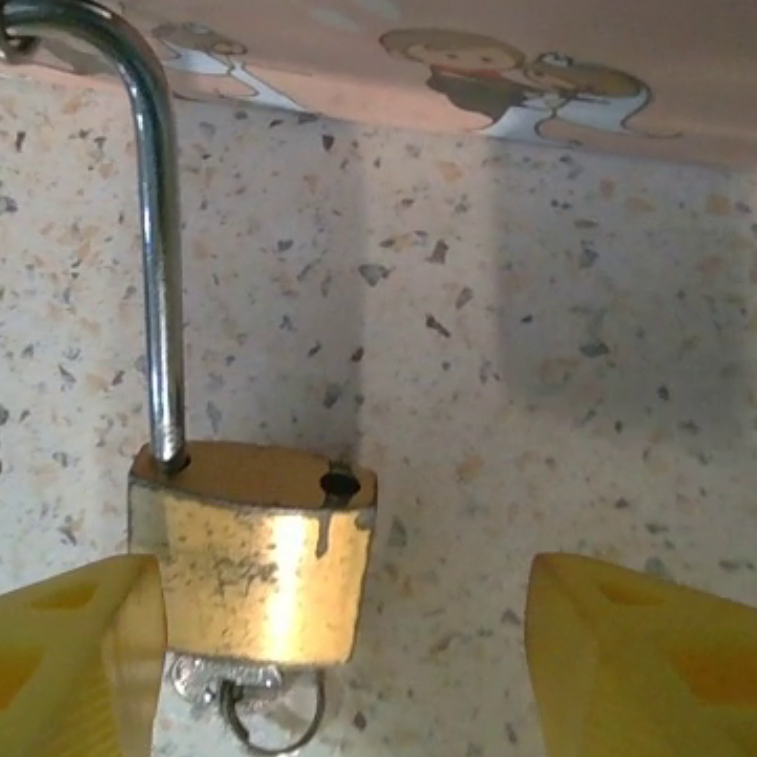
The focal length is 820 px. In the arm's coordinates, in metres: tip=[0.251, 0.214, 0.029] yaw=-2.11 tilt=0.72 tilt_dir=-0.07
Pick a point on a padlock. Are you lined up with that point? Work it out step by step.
Padlock: pixel (256, 546)
Where the gripper would land if lowered vertically: (365, 585)
Error right in the picture ≈ -0.010 m
Error up in the picture ≈ 0.006 m
Picture right, in the arm's axes = (cos(yaw), sin(yaw)) = (cos(-2.11), sin(-2.11)) = (-0.513, -0.858)
Picture up, in the arm's axes = (-sin(yaw), cos(yaw)) = (0.858, -0.513)
Move = error right × picture right + error up × picture up = -0.010 × (-0.513, -0.858) + 0.006 × (0.858, -0.513) = (0.010, 0.006) m
New position = tip + move = (0.251, 0.214) + (0.010, 0.006) = (0.261, 0.220) m
Distance to move = √(0.010² + 0.006²) = 0.012 m
Lined up (within 0.02 m)? 0.012 < 0.02, so yes
